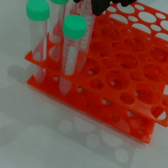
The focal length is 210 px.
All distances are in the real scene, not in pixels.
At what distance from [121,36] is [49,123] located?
0.487 ft

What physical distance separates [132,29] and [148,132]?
0.482ft

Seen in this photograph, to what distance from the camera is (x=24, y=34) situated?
0.330 metres

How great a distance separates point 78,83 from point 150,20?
26.6 centimetres

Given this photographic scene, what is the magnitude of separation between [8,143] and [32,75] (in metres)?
0.088

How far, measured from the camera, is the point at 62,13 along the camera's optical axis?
227 mm

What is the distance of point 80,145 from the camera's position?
0.789 feet

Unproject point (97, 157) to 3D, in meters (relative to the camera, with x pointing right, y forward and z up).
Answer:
(0.015, 0.236, -0.082)

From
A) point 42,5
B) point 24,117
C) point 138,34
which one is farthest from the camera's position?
point 138,34

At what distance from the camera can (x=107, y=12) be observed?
1.028 ft

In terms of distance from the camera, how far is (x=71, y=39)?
18.8 cm

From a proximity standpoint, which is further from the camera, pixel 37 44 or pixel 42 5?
pixel 37 44

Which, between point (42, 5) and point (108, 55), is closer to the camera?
point (42, 5)

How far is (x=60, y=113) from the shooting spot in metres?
0.260

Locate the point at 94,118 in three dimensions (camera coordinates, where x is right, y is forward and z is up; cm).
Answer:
(1.3, 26.4, -4.3)

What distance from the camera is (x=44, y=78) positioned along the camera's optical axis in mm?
276

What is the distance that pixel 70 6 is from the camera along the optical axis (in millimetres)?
250

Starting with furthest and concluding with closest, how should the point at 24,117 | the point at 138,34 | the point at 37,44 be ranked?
the point at 138,34 > the point at 24,117 > the point at 37,44

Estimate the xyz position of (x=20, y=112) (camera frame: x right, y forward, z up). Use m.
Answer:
(-0.074, 0.251, -0.033)

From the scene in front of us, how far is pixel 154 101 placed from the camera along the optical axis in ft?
0.789

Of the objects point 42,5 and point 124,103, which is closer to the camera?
point 42,5

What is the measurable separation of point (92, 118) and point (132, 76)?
7.1 cm

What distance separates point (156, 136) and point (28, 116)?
0.159 meters
